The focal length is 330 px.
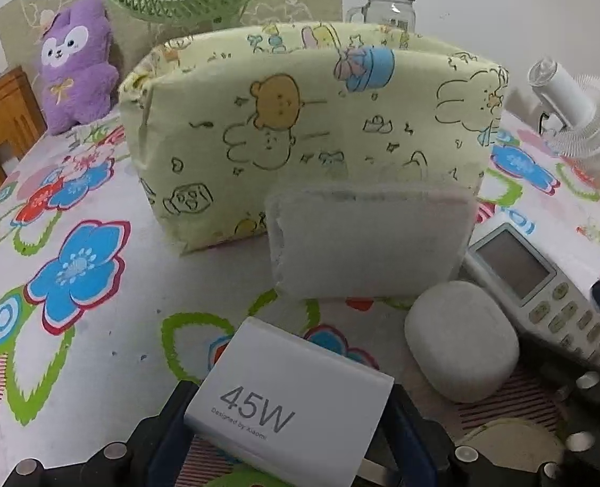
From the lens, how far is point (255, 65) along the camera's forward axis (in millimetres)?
112

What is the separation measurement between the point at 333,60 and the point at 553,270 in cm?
14.0

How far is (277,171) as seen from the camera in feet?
0.488

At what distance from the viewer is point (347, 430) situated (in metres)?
0.084

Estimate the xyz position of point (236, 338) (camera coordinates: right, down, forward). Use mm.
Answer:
(-21, 32, 105)

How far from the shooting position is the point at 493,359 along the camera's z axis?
10.5 cm

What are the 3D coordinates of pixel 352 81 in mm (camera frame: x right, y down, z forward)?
(22, -70, 126)

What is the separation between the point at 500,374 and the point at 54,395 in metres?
0.203

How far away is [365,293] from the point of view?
0.145 meters

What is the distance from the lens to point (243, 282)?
161 millimetres

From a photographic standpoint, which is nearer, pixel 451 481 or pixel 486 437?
pixel 451 481

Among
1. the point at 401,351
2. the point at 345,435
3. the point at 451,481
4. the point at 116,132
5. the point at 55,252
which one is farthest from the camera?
the point at 116,132

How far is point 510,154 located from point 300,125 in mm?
249

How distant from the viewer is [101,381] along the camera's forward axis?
0.399ft

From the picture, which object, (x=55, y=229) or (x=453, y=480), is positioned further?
(x=55, y=229)

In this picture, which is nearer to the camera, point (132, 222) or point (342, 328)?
point (342, 328)

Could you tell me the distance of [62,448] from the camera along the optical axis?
9.6cm

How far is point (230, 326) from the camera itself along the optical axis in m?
0.143

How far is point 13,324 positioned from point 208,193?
15.7 centimetres

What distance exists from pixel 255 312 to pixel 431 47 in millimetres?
217

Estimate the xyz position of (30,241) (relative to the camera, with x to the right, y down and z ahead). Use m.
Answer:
(-0.221, -0.014, 0.204)

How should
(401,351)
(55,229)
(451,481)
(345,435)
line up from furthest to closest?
(55,229), (401,351), (345,435), (451,481)

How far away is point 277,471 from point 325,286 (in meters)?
0.081
